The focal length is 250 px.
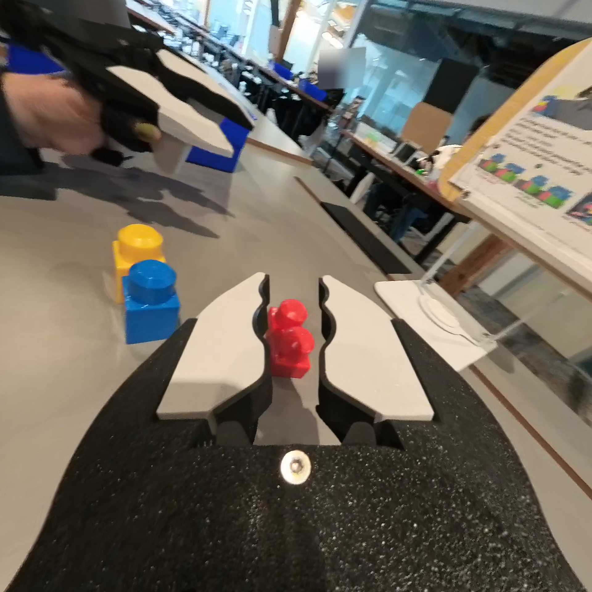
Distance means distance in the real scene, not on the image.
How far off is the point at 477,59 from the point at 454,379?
5305mm

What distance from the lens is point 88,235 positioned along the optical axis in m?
0.229

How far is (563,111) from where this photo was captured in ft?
1.036

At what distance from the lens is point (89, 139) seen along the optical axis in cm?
22.6

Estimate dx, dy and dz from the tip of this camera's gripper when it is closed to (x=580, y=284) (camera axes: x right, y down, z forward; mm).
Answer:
(320, -2, 137)

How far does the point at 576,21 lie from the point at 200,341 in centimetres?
465.5

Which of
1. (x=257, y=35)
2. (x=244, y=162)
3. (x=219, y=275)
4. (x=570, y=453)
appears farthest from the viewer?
(x=257, y=35)

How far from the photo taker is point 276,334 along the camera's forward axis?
8.52 inches

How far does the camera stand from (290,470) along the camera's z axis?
5.1cm

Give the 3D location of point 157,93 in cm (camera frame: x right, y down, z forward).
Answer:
(-10.2, -14.8, 18.2)

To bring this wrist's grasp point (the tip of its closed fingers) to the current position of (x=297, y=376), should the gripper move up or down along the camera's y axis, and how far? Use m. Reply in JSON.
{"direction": "down", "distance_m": 0.080}

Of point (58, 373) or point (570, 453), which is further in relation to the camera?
point (570, 453)

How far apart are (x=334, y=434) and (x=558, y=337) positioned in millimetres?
3846

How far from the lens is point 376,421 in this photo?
0.202 ft

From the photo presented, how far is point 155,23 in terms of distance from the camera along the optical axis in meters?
2.011

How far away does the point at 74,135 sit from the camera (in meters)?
0.214

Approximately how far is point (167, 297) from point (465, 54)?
5.346 meters

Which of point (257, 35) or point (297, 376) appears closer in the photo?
point (297, 376)

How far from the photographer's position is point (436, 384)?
0.069 m

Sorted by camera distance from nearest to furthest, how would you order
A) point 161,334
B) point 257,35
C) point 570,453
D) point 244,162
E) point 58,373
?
point 58,373 < point 161,334 < point 570,453 < point 244,162 < point 257,35

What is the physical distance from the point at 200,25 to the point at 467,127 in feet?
17.064

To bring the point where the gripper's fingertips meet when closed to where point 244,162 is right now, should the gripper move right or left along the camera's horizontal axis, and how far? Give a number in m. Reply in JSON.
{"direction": "left", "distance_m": 0.115}

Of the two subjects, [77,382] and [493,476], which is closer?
[493,476]

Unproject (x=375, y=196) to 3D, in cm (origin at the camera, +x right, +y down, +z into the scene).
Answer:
(71.9, -89.8, 224.2)

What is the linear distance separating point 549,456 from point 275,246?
422 millimetres

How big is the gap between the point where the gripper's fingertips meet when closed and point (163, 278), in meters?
0.086

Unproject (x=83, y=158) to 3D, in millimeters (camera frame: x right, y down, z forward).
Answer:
(-266, -172, 311)
